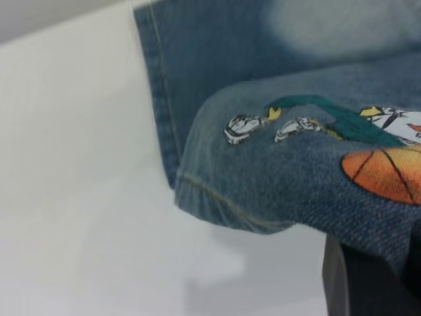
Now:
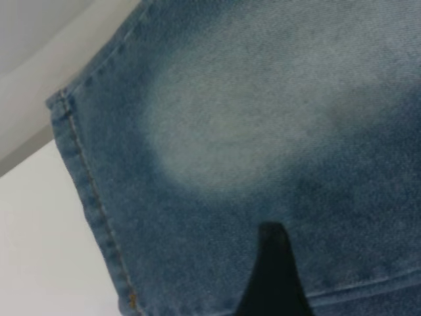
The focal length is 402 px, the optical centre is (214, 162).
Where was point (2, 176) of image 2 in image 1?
[28, 42]
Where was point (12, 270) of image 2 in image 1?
[18, 115]
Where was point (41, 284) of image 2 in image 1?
[45, 126]
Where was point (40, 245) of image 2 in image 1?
[52, 97]
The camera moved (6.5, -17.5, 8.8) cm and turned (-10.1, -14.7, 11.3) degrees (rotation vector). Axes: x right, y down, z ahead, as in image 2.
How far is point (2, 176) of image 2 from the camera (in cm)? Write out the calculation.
Match in image 1: (28, 42)
Lens distortion: small
With the camera's turn undone = (28, 42) rotated by (10.1, 14.7, -11.3) degrees = (109, 4)
Shift in y = 4 - 176 = -172 px
Pixels from centre = 4 - 162 = -158 px
Depth = (focal length * move down - pixels from centre * move ahead) / shift = (402 * (-17.5) - (-158) * 8.8) / (-172) = (-7035 - (-1390.4)) / (-172) = -5644.6 / (-172) = 32.8 cm
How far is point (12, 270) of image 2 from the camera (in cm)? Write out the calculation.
Match in image 1: (18, 115)
Lens distortion: small
With the camera's turn undone = (18, 115) rotated by (10.1, 14.7, -11.3) degrees = (118, 76)
Shift in y = 76 - 270 = -194 px
Pixels from centre = 76 - 162 = -86 px
Depth = (focal length * move down - pixels from centre * move ahead) / shift = (402 * (-17.5) - (-86) * 8.8) / (-194) = (-7035 - (-756.8)) / (-194) = -6278.2 / (-194) = 32.4 cm
